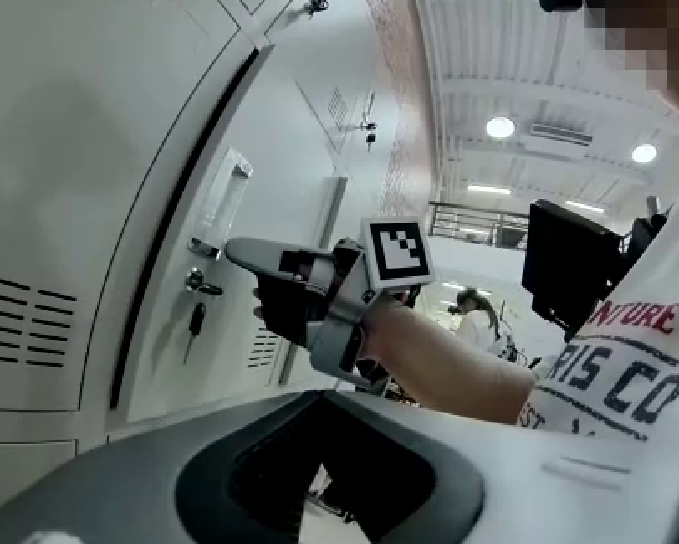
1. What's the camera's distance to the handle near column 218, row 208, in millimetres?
244 mm
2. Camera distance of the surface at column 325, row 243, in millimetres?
470 mm
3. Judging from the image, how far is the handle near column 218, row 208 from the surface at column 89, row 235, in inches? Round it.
5 in
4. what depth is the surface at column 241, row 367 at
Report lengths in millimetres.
320 mm
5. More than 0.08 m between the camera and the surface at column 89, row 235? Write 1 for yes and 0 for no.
1
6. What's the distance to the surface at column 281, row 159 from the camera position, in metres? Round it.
0.32 m
